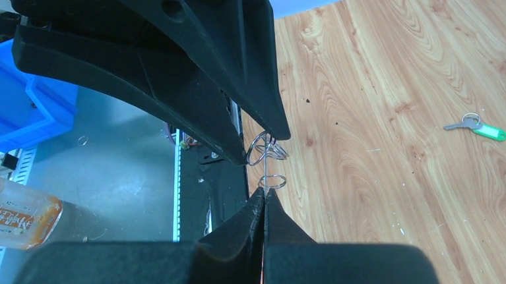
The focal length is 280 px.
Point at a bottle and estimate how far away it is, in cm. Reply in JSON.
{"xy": [30, 207], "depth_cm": 46.5}
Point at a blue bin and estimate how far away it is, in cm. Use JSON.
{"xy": [37, 98], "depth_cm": 54.6}
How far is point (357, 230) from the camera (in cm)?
40.5
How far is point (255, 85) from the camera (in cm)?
14.2
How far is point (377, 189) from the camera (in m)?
0.426
